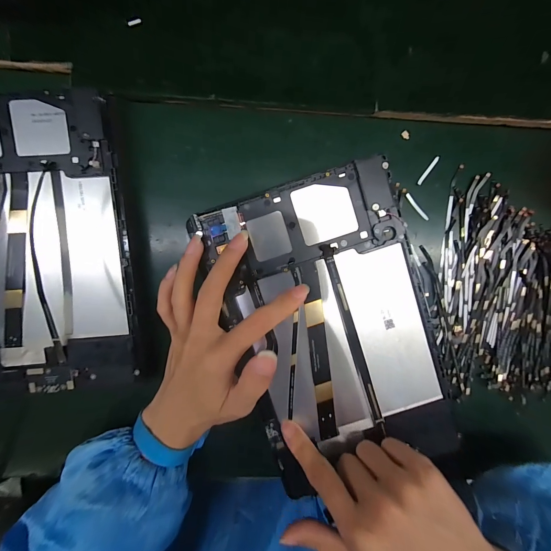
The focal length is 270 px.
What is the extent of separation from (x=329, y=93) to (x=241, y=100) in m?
0.08

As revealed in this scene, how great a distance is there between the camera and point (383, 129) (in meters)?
0.24

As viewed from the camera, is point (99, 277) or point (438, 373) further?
point (99, 277)

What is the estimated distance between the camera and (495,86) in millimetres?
238

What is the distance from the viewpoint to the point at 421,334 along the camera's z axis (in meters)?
0.21

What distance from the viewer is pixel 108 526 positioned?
0.696ft

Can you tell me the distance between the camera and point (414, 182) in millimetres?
253

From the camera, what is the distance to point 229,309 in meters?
0.20

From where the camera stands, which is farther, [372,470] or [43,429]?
[43,429]

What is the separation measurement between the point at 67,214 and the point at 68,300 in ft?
0.25

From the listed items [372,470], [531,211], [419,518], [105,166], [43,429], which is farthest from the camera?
[43,429]

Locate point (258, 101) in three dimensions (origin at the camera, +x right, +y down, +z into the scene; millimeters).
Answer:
(-14, -148, 232)

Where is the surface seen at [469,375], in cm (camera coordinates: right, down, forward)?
(19.3, 10.0, 27.0)

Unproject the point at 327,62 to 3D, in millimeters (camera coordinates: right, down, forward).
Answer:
(44, -180, 229)

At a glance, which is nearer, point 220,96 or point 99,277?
point 220,96

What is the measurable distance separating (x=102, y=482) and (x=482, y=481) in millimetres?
289

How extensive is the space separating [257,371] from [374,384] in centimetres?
9.9

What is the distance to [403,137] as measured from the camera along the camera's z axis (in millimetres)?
250

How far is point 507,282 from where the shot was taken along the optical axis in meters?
0.26

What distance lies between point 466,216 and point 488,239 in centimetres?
3.1

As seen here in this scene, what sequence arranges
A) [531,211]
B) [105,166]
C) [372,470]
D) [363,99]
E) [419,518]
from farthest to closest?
[531,211] > [363,99] > [105,166] > [372,470] > [419,518]

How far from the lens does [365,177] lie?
195 millimetres

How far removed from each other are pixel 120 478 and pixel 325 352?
0.18m
